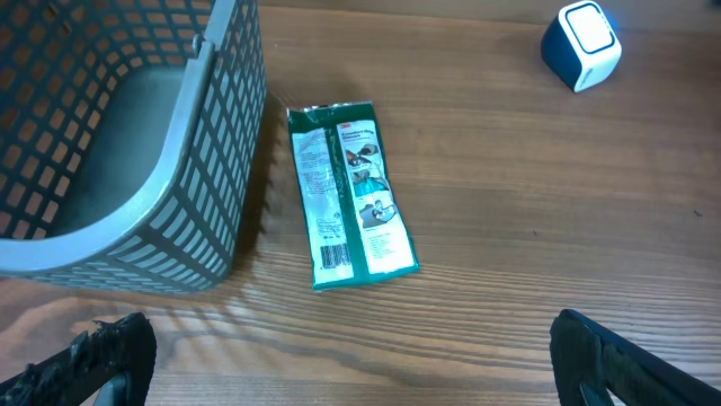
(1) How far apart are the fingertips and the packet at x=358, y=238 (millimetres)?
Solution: 388
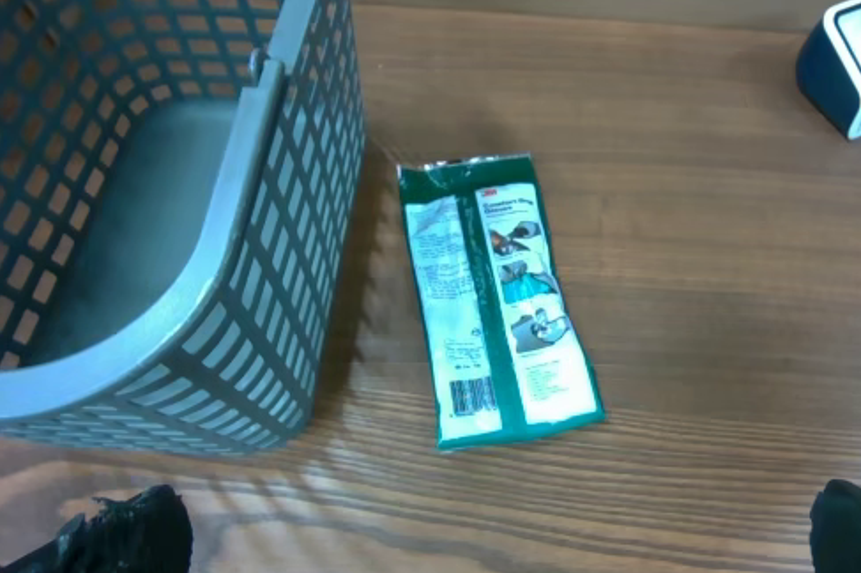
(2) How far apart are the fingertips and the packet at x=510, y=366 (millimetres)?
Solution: 389
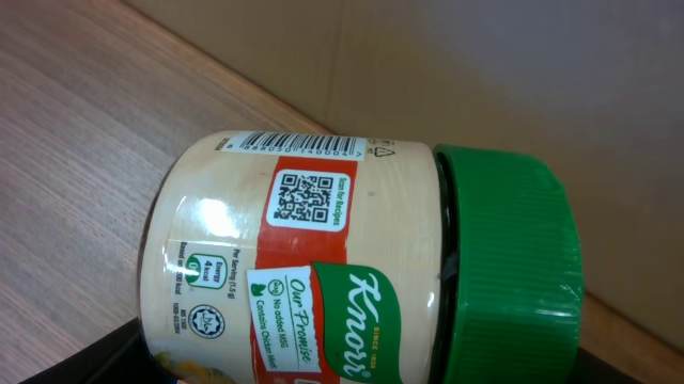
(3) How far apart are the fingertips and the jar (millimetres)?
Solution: 40
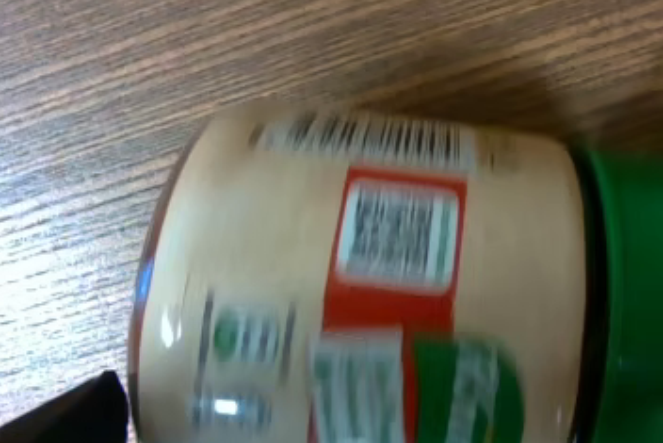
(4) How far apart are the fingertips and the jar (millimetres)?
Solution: 26
